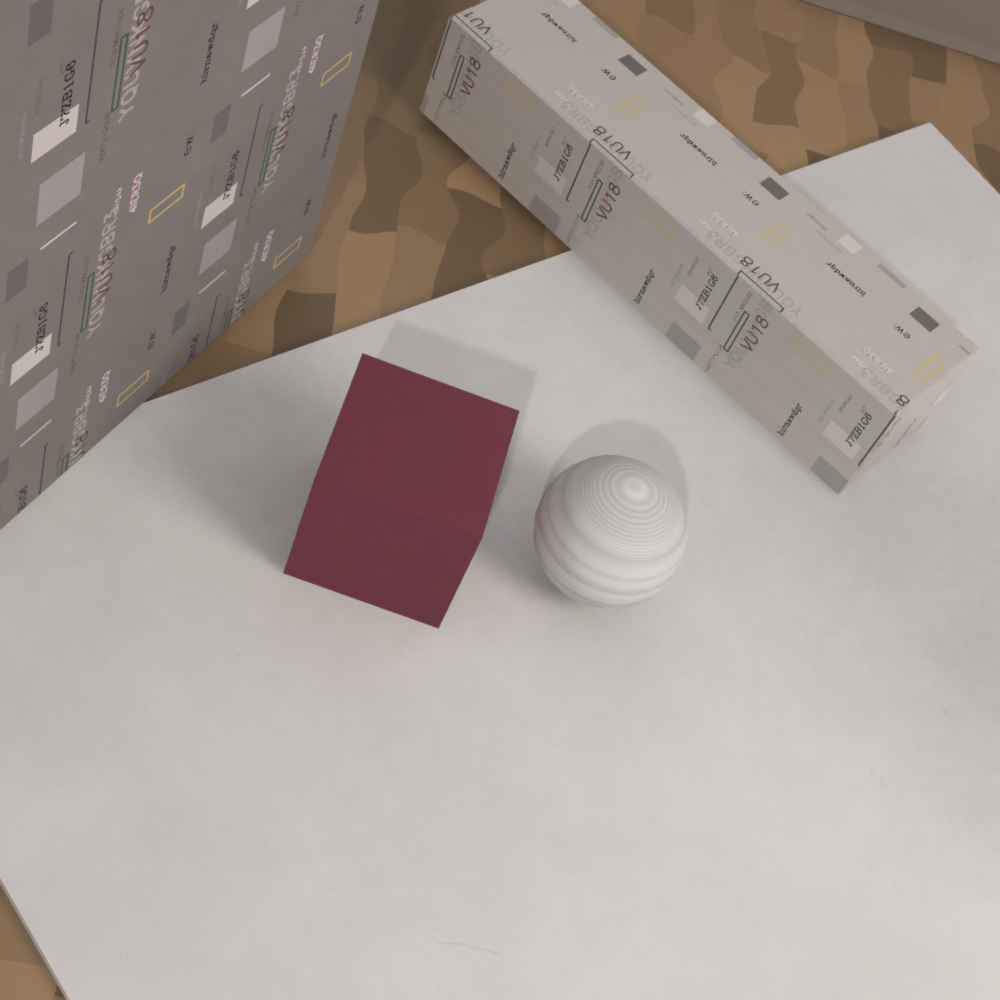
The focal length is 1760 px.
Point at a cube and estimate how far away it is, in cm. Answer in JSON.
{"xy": [402, 491], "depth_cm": 44.8}
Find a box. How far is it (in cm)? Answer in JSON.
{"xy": [695, 232], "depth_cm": 54.0}
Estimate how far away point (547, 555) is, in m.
0.480
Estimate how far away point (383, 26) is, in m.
0.625
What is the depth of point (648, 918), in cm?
44.9
